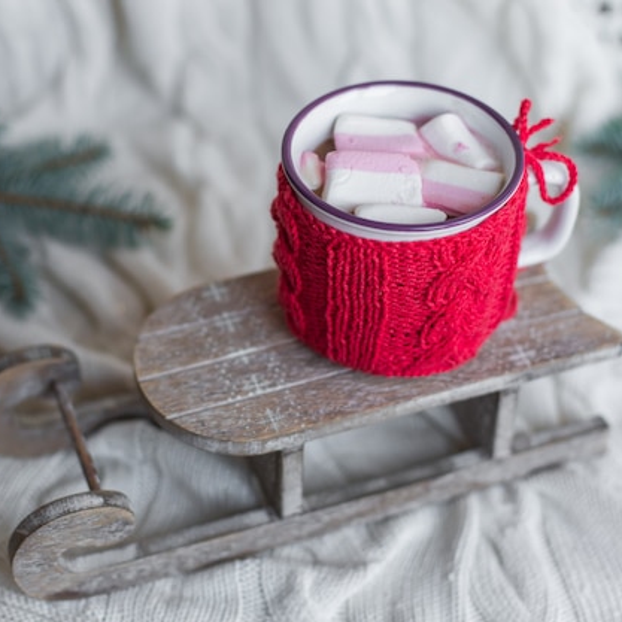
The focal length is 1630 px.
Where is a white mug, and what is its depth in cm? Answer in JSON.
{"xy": [419, 111], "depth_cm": 60.0}
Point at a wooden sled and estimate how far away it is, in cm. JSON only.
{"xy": [267, 425], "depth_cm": 57.3}
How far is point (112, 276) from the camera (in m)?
0.742
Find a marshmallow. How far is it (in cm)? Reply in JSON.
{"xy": [370, 179], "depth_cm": 56.2}
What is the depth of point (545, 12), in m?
0.746
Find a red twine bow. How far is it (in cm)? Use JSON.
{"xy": [543, 154], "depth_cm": 58.1}
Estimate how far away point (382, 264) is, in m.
0.548
